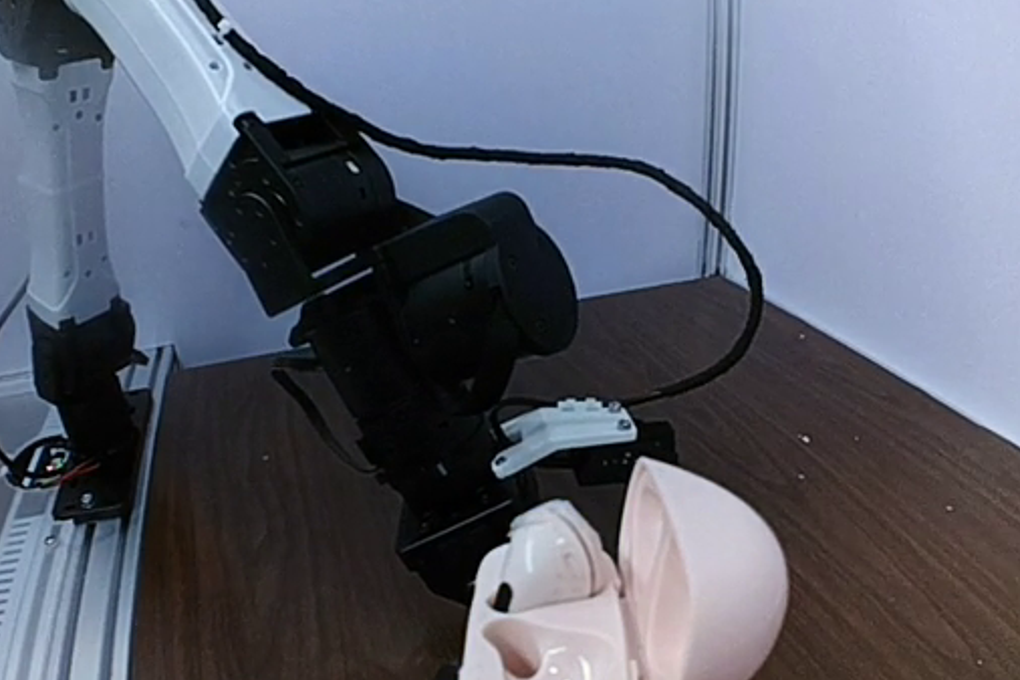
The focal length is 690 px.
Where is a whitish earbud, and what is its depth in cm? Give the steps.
Position in the image: (553, 565)
Edge pixels: (504, 563), (599, 543)
Span in the image = sqrt((599 - 504)**2 + (563 - 543)**2) = 97 px
Actual span ~ 1.3 cm
Depth = focal length * actual span / span in the image = 690 * 1.3 / 97 = 9.2 cm
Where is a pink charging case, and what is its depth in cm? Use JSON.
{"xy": [678, 628], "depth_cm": 6.8}
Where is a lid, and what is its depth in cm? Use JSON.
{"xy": [700, 561], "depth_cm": 7.0}
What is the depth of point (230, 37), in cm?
29.2
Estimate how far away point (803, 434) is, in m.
0.552
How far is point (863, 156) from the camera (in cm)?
66.4
